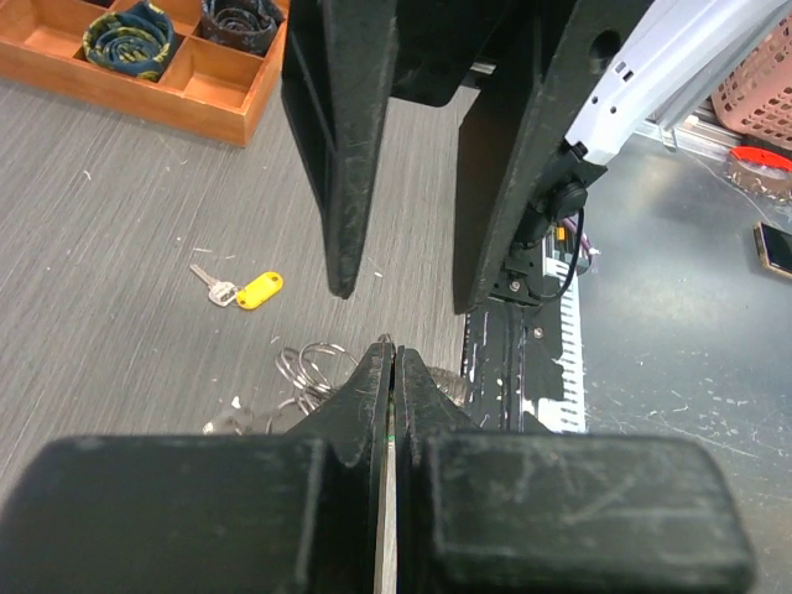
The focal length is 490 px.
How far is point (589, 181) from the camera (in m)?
0.451
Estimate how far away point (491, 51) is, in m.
0.165
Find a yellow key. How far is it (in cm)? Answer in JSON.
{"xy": [267, 284], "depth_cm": 45.5}
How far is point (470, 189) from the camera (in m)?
0.155
